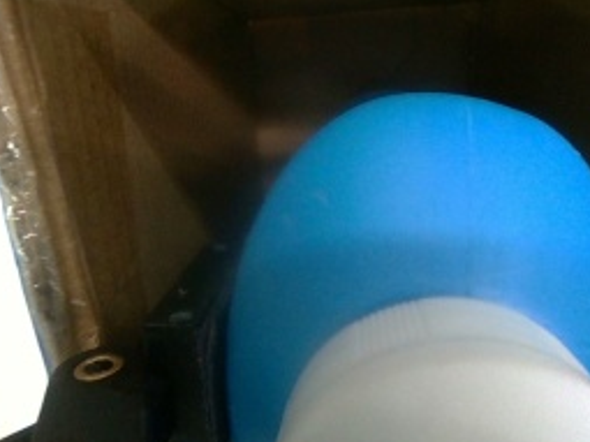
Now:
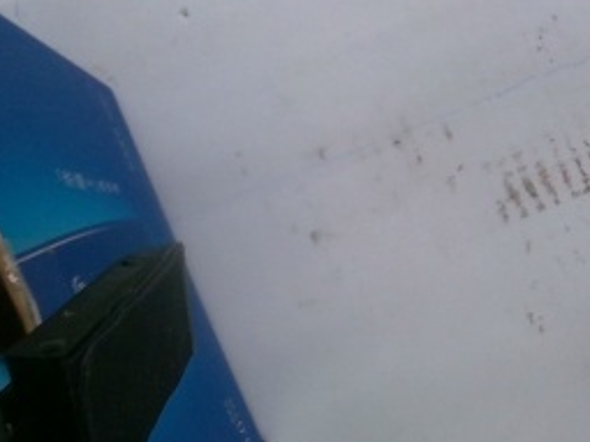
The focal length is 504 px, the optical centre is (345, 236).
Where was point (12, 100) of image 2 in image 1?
out of view
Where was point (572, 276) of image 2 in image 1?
out of view
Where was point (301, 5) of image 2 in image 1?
out of view
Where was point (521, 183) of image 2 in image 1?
out of view
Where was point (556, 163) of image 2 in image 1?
out of view
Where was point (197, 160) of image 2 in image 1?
out of view
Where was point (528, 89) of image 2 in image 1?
out of view
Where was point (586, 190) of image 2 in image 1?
out of view
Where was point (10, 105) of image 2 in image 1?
out of view
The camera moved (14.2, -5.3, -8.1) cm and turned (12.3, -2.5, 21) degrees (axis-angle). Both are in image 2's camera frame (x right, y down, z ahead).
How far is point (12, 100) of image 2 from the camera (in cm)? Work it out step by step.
In image 1: out of view, so can't triangulate
Depth ~ 18.0 cm
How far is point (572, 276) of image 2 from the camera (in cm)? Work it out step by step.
In image 1: out of view, so can't triangulate
Depth ~ 31.4 cm
